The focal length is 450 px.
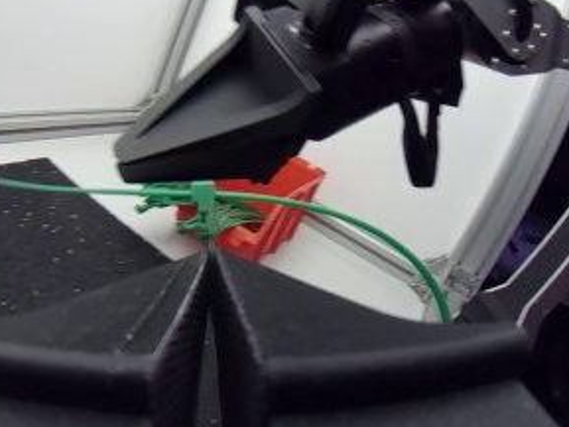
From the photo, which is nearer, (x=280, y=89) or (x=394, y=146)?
(x=280, y=89)

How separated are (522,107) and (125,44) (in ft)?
2.49

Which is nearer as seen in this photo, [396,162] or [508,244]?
[396,162]

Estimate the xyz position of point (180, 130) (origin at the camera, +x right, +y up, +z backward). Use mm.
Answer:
(-42, 33, -176)

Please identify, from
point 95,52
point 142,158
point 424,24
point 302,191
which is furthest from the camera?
point 95,52

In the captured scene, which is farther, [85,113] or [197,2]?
[197,2]

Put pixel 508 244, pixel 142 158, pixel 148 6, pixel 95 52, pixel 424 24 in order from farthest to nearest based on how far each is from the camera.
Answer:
pixel 508 244 → pixel 148 6 → pixel 95 52 → pixel 424 24 → pixel 142 158

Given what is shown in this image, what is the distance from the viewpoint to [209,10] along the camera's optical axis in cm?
87.1

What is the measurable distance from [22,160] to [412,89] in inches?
23.33

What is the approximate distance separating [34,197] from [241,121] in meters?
0.45

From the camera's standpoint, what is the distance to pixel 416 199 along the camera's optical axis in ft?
2.63

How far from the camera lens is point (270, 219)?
58.0 cm

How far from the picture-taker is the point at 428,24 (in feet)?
0.67

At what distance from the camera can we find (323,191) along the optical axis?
0.87 meters

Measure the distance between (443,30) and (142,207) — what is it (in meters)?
0.41

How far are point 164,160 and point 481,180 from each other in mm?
703

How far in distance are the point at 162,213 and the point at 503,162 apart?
0.57 metres

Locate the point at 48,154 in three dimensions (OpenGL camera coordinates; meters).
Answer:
(-0.378, 0.087, -0.643)

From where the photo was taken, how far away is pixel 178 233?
61.9 centimetres

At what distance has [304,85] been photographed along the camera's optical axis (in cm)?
16.8

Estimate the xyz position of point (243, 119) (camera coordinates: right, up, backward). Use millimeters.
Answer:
(-16, 38, -176)

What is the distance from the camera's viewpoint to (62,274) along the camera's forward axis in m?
0.42

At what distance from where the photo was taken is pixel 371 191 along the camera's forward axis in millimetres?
830
